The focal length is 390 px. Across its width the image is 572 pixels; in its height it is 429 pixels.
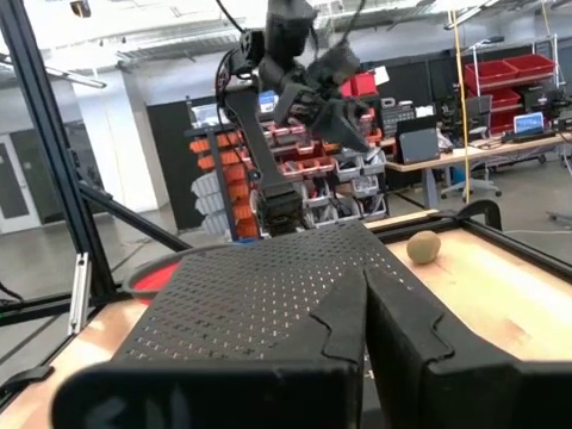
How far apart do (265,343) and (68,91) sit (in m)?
5.74

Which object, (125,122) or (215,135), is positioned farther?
(125,122)

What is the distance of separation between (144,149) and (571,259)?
477.4 cm

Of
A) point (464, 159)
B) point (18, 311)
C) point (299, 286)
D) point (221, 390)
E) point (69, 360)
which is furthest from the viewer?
point (464, 159)

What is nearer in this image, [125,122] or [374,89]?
[374,89]

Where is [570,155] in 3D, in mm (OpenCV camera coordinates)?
(2001, -417, 2498)

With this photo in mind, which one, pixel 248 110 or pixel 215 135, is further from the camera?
pixel 215 135

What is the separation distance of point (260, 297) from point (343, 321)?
0.786 ft

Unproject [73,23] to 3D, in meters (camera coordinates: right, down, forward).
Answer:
(-2.297, -2.082, 4.395)

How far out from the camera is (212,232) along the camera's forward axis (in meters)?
2.87

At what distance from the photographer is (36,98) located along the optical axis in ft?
2.28

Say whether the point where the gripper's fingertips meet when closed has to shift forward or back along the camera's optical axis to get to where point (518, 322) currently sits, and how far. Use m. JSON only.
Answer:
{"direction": "forward", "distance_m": 0.301}

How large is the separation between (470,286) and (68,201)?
2.283ft

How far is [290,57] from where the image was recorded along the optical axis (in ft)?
1.74

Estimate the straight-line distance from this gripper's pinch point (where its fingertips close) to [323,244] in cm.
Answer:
29.1

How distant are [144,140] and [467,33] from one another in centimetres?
436.2

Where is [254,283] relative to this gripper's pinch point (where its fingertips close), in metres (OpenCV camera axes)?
(-0.048, 0.040, 0.230)

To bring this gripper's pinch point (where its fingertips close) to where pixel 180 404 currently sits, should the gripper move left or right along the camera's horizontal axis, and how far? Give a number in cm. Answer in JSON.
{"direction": "left", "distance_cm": 3.1}

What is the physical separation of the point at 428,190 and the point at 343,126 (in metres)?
2.24

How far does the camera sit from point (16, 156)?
16.750ft

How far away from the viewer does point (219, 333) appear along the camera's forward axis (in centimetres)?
26.0

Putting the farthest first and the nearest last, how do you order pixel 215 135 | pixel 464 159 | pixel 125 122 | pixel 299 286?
1. pixel 125 122
2. pixel 215 135
3. pixel 464 159
4. pixel 299 286

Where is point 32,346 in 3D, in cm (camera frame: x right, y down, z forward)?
(-171.5, 89.9, 277.3)

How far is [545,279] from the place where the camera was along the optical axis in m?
0.48

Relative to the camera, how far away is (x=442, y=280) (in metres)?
0.55

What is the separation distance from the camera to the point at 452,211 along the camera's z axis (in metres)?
0.80

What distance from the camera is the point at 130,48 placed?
4.87m
